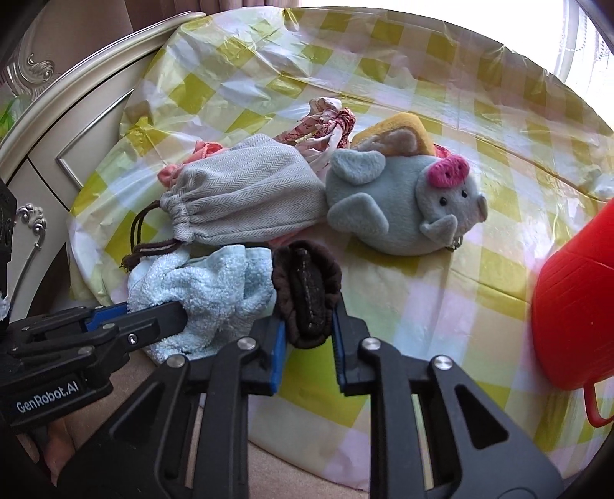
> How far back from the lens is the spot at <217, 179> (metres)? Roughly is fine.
I'd estimate 0.14 m.
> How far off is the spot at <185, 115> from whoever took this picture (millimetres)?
Maybe 269 mm.
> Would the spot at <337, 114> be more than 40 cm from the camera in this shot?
no
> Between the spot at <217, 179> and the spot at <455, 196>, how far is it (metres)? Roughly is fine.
It comes to 0.16 m.
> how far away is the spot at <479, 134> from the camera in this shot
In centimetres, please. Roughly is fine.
Its depth is about 26 cm.
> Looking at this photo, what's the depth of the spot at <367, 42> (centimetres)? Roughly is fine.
Estimated at 33 cm.
